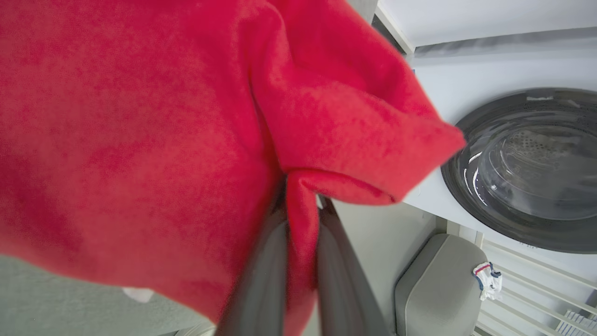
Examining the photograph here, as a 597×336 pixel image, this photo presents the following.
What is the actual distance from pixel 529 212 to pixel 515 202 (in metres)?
0.047

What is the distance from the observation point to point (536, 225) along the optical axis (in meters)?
0.709

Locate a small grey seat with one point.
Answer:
(438, 284)

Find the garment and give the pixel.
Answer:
(139, 139)

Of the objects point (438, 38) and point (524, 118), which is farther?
point (438, 38)

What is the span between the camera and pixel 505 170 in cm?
69.4

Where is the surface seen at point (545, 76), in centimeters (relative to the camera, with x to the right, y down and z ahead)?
(59.4, -21.1, 51.4)

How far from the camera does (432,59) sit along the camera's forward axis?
73.6 centimetres

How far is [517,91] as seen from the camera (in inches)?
22.52

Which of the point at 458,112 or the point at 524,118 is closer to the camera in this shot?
the point at 524,118

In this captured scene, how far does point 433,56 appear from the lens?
29.38 inches

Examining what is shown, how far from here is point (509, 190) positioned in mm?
730

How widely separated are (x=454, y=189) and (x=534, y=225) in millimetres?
252

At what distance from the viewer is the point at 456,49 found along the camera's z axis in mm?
700

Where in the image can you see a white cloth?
(487,275)

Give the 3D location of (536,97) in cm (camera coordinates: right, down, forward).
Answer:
(57.9, -16.4, 52.7)

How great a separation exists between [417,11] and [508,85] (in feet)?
1.095

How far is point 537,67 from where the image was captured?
518 millimetres

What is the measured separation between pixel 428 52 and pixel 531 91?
0.328 meters

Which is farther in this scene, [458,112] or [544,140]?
[458,112]
